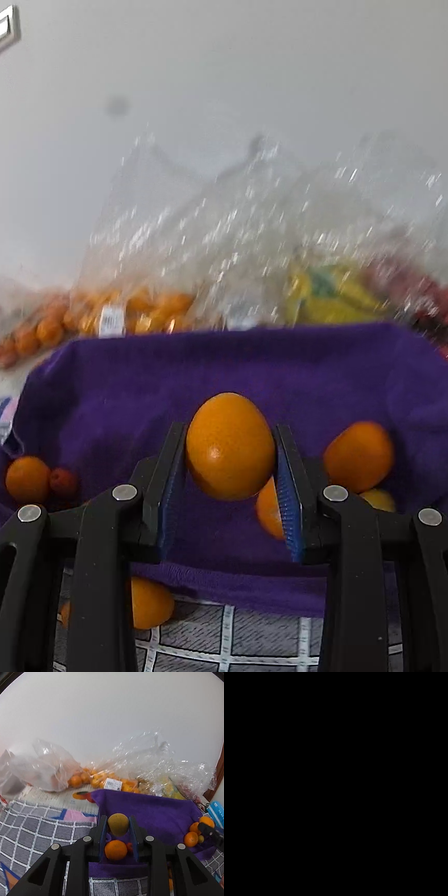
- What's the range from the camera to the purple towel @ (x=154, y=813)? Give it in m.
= 0.285
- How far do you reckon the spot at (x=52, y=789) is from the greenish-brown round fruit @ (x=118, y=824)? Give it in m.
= 0.238
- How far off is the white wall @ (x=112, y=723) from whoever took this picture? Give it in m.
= 0.331
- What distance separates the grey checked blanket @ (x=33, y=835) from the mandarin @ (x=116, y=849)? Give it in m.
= 0.176
